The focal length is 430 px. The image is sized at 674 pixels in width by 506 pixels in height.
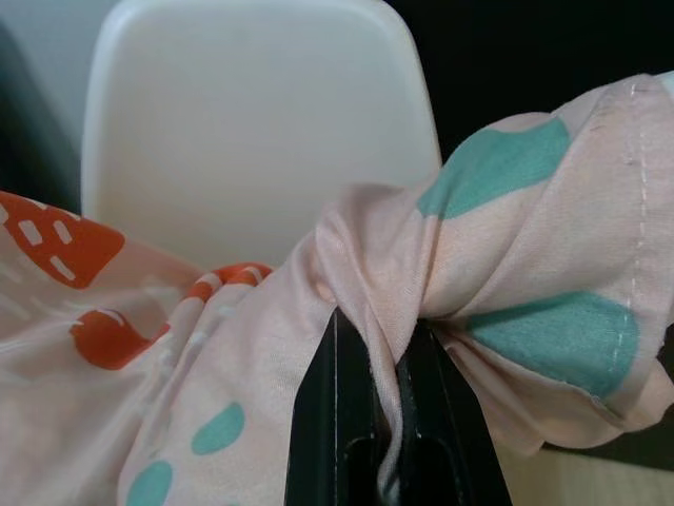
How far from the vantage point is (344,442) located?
0.066 meters

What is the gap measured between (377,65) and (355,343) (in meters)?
0.329

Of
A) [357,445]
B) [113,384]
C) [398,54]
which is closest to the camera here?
[357,445]

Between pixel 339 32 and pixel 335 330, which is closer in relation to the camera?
pixel 335 330

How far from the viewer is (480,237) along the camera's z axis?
3.27 inches

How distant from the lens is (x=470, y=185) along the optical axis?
3.61 inches

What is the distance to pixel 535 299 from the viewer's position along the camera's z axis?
0.086m

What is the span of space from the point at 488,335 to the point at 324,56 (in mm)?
331

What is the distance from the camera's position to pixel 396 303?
0.084 meters

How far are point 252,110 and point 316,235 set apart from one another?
30.9 cm

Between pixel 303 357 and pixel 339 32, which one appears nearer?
pixel 303 357

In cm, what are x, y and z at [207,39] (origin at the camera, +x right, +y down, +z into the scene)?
(-11.3, -18.2, 37.0)

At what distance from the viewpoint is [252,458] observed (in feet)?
0.320

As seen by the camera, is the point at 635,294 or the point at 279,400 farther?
the point at 279,400

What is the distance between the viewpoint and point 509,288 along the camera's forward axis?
84mm

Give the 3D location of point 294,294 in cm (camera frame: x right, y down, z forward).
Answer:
(-1.1, 1.2, 11.4)

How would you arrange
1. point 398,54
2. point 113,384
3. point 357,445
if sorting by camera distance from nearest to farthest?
point 357,445 < point 113,384 < point 398,54

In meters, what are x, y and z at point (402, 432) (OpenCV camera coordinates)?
(0.011, 0.031, 0.072)

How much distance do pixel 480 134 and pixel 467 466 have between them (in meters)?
0.074

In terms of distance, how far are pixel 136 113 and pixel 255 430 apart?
37.0 centimetres

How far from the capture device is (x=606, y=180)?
78 mm

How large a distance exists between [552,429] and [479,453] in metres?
0.050

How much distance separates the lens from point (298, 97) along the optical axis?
1.245 ft
